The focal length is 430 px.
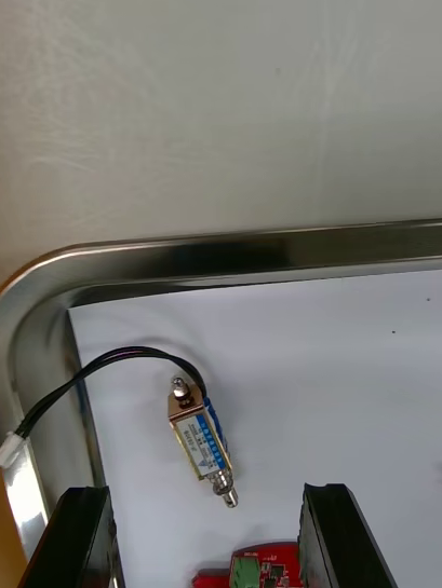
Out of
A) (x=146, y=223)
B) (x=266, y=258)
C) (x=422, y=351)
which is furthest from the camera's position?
(x=422, y=351)

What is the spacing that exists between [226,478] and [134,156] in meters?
0.118

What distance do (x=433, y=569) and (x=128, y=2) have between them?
0.261m

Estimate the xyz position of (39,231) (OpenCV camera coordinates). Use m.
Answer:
(-0.059, -0.020, 0.137)

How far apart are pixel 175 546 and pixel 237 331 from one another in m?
0.103

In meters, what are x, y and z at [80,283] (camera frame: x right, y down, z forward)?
(-0.038, -0.003, 0.115)

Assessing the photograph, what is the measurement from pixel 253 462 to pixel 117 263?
10.3 centimetres

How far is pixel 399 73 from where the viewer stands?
13.4 centimetres

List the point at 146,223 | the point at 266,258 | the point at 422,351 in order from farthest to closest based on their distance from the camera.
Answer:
1. the point at 422,351
2. the point at 146,223
3. the point at 266,258

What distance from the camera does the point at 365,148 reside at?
0.139 meters

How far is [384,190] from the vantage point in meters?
0.144

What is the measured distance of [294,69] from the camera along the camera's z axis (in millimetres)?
130

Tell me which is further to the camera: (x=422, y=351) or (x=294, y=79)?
(x=422, y=351)

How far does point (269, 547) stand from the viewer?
18.3 cm

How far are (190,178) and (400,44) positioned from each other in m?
0.076

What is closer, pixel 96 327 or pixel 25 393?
pixel 25 393

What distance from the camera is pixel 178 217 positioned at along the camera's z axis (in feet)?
0.459

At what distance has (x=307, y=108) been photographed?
0.134 m

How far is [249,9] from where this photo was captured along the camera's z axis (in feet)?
0.407

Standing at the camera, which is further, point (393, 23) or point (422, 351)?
point (422, 351)

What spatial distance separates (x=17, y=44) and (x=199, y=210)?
0.071 metres

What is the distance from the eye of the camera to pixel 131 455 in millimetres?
164

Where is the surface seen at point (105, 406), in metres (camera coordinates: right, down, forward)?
(-0.043, 0.042, 0.156)
